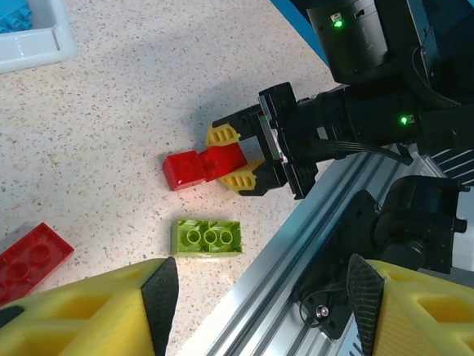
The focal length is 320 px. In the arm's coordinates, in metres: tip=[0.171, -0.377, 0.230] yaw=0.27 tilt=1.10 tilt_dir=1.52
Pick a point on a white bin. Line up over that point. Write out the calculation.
White bin: at (46, 44)
Going straight down, the gripper lands at: (124, 318)
Offset right in the picture ≈ -0.118 m
Offset up in the picture ≈ 0.207 m
Picture right, in the arm's axes = (cos(yaw), sin(yaw)) = (cos(0.27), sin(0.27)) = (0.964, 0.267)
Picture up, in the arm's axes = (-sin(yaw), cos(yaw)) = (-0.267, 0.964)
Move = offset right × picture right + offset up × picture up = -0.118 × (0.964, 0.267) + 0.207 × (-0.267, 0.964) = (-0.169, 0.168) m
Goal = tip + move = (0.171, -0.377) + (-0.169, 0.168) = (0.002, -0.209) m
Distance to move = √((-0.169)² + 0.168²) = 0.238 m
Lined up before moving (within 0.02 m)? 0.238 ≥ 0.02, so no
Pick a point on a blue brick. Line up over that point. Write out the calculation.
Blue brick: at (15, 14)
Going straight down, the gripper lands at: (124, 318)
Offset right in the picture ≈ -0.151 m
Offset up in the picture ≈ 0.236 m
Picture right, in the arm's axes = (cos(yaw), sin(yaw)) = (cos(0.27), sin(0.27)) = (0.964, 0.267)
Picture up, in the arm's axes = (-sin(yaw), cos(yaw)) = (-0.267, 0.964)
Move = offset right × picture right + offset up × picture up = -0.151 × (0.964, 0.267) + 0.236 × (-0.267, 0.964) = (-0.209, 0.187) m
Goal = tip + move = (0.171, -0.377) + (-0.209, 0.187) = (-0.038, -0.190) m
Distance to move = √((-0.209)² + 0.187²) = 0.280 m
Lined up before moving (within 0.02 m)? 0.280 ≥ 0.02, so no
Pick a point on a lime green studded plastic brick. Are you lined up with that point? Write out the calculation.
Lime green studded plastic brick: at (195, 237)
Going straight down, the gripper lands at: (124, 318)
Offset right in the picture ≈ 0.046 m
Offset up in the picture ≈ 0.069 m
Picture right, in the arm's axes = (cos(yaw), sin(yaw)) = (cos(0.27), sin(0.27)) = (0.964, 0.267)
Picture up, in the arm's axes = (-sin(yaw), cos(yaw)) = (-0.267, 0.964)
Move = offset right × picture right + offset up × picture up = 0.046 × (0.964, 0.267) + 0.069 × (-0.267, 0.964) = (0.026, 0.079) m
Goal = tip + move = (0.171, -0.377) + (0.026, 0.079) = (0.197, -0.298) m
Distance to move = √(0.026² + 0.079²) = 0.083 m
Lined up (within 0.02 m)? 0.083 ≥ 0.02, so no
